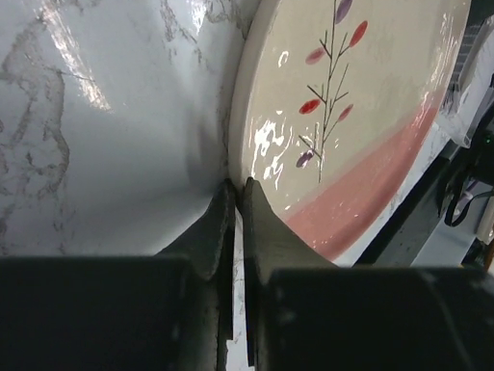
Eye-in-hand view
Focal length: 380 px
The horizontal offset in the image from the tool tip to the cream-and-pink plate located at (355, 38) is 5.2 cm to the right.
The gripper's remaining advance to be level with the cream-and-pink plate is 6.3 cm.
